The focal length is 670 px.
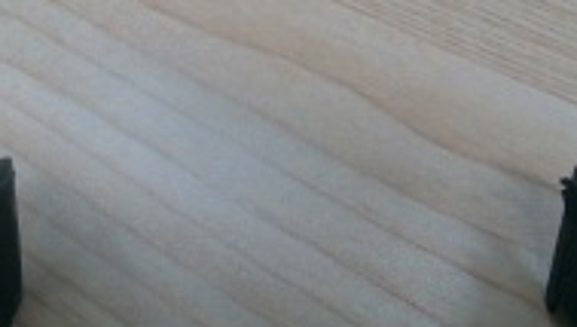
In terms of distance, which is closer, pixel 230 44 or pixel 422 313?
pixel 422 313

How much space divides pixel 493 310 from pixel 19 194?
77 millimetres

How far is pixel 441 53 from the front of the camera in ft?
0.417

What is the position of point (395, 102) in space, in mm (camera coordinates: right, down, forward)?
(19, -11, 121)

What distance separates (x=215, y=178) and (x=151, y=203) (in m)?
0.011

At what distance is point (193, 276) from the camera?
102 mm

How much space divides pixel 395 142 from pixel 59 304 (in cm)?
6.2

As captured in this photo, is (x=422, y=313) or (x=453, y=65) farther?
(x=453, y=65)

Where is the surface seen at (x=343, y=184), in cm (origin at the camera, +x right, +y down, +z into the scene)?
(0.9, 0.4, 11.2)

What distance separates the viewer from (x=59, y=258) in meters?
0.101

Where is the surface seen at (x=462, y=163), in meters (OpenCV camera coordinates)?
(0.029, 0.000, 0.116)

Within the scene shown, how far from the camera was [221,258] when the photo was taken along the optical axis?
0.104 meters

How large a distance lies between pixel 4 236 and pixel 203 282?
0.107 feet

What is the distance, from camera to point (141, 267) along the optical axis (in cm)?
10.2

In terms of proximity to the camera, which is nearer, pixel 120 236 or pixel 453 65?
pixel 120 236

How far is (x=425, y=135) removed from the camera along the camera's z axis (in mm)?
118

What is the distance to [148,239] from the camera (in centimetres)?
10.4

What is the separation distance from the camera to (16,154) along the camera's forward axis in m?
0.109

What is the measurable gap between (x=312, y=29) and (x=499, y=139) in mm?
39

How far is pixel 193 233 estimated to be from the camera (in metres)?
0.106

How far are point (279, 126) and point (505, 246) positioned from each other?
1.64 inches
